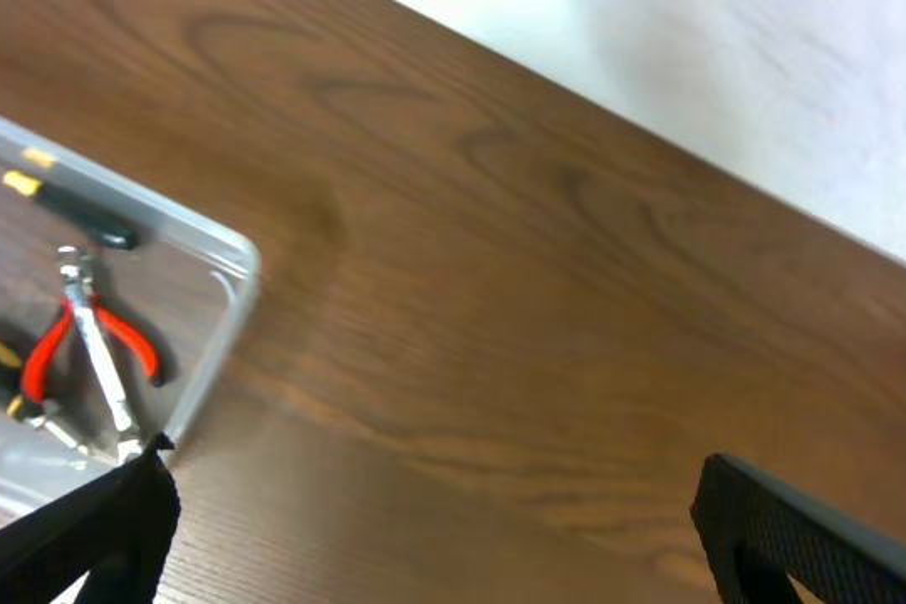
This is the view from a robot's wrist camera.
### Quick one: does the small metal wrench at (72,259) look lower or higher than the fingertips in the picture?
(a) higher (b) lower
a

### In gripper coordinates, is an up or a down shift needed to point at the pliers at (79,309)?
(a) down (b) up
a

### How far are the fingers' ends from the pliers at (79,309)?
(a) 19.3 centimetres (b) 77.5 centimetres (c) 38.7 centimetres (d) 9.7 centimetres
c

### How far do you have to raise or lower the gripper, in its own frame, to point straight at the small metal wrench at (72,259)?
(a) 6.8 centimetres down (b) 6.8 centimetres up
a

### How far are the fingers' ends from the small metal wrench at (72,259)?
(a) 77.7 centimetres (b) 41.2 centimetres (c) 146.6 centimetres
b

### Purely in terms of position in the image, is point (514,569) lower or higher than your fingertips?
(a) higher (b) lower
b

